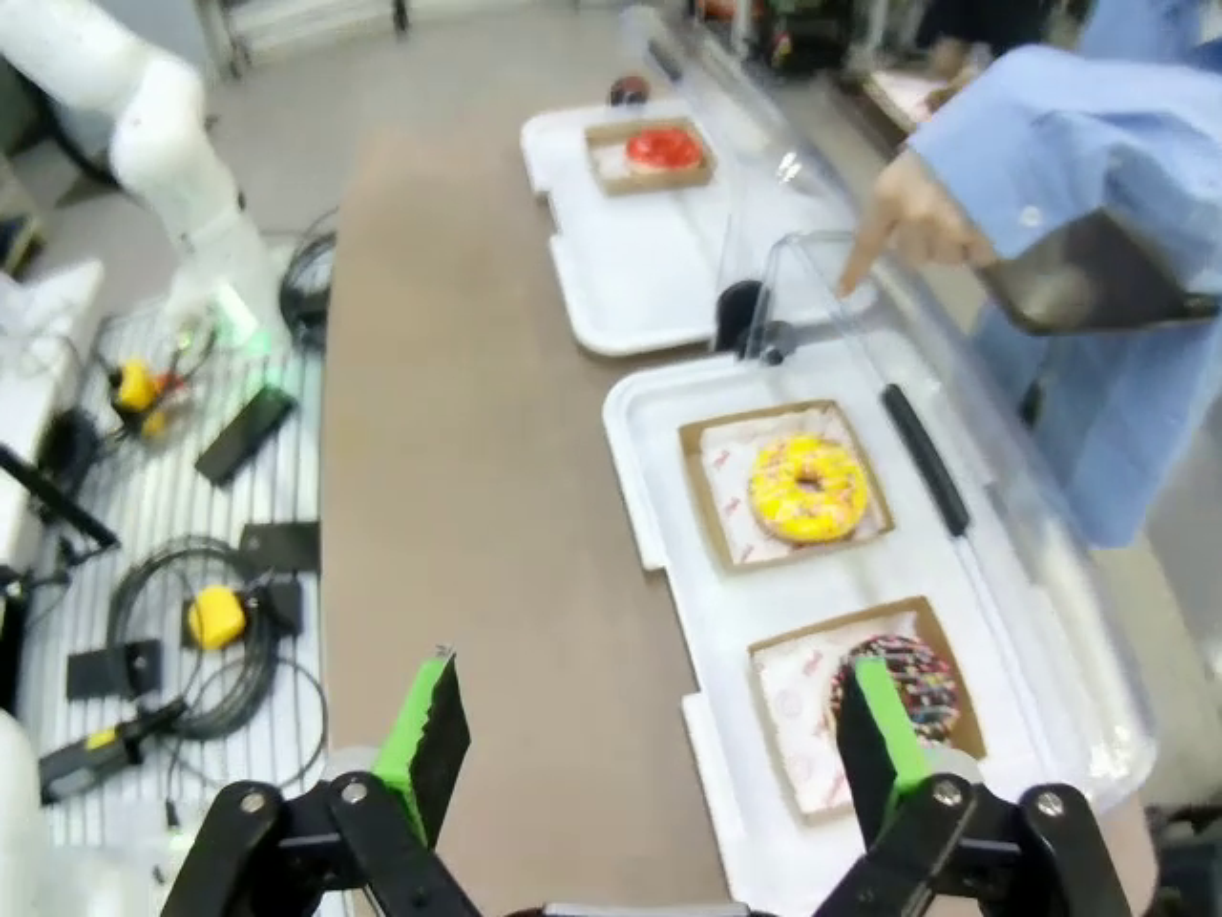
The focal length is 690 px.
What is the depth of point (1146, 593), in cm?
134.4
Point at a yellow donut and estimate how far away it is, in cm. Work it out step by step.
Pixel: (808, 491)
Endpoints: (751, 476), (866, 505)
Apparent size = √((866 - 751)² + (505 - 476)²) = 119 px
True size ≈ 9.3 cm
Depth = focal length · true size / apparent size = 690 · 9.3 / 119 = 53.9 cm
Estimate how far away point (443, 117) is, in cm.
91.1
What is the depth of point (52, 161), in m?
2.986
